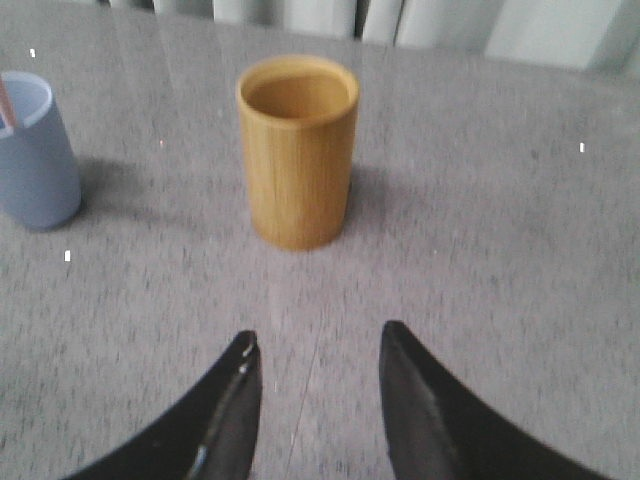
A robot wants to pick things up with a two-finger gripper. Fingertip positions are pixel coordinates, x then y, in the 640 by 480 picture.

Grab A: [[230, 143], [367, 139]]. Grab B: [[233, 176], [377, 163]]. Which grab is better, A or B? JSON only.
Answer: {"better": "A", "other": "slips"}

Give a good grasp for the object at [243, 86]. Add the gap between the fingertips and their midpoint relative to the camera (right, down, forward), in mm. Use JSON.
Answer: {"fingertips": [[230, 126], [363, 125]], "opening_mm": 90, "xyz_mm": [-18, -70, 333]}

